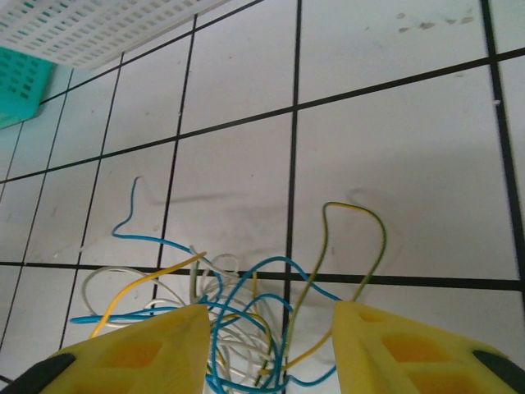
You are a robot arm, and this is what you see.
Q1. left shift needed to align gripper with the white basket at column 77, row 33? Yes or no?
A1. yes

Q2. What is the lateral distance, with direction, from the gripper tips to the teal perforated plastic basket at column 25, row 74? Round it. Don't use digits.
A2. left twenty-eight centimetres

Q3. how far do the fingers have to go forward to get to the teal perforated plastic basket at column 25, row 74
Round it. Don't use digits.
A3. thirty-three centimetres

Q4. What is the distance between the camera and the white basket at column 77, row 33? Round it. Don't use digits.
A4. twenty-eight centimetres

